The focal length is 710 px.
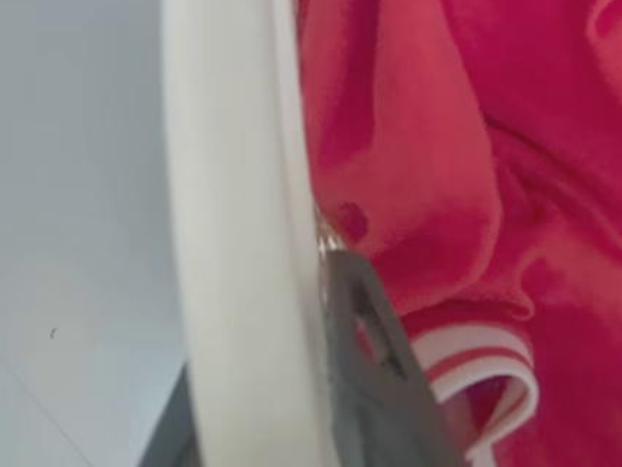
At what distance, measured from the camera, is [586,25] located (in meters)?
0.130

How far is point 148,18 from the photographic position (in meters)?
0.213

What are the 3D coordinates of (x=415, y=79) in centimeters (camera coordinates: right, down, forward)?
(1.7, -2.6, 11.8)

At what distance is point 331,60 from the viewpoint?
4.75 inches

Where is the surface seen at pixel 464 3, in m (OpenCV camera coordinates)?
(0.029, -0.044, 0.130)

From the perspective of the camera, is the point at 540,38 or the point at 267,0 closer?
the point at 267,0

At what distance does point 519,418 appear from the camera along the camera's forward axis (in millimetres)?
136

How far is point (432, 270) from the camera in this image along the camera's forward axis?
0.129 metres

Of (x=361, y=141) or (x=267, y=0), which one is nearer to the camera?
(x=267, y=0)

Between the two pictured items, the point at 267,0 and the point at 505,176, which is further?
the point at 505,176

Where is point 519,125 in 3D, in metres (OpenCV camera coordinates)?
(0.043, -0.023, 0.144)

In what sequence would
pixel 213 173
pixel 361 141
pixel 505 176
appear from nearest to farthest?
pixel 213 173 → pixel 361 141 → pixel 505 176

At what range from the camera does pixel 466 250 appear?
125 millimetres

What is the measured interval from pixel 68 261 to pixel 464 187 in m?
0.139

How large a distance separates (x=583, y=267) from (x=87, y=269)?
0.469ft

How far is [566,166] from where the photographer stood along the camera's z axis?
0.143 m

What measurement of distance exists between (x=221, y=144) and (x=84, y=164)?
6.54 inches

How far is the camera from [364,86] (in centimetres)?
12.2

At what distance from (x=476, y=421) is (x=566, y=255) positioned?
0.121 feet

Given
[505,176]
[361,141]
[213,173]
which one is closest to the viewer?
[213,173]

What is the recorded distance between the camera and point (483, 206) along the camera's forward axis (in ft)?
0.398

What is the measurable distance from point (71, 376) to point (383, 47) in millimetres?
149

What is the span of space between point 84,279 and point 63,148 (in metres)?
0.040
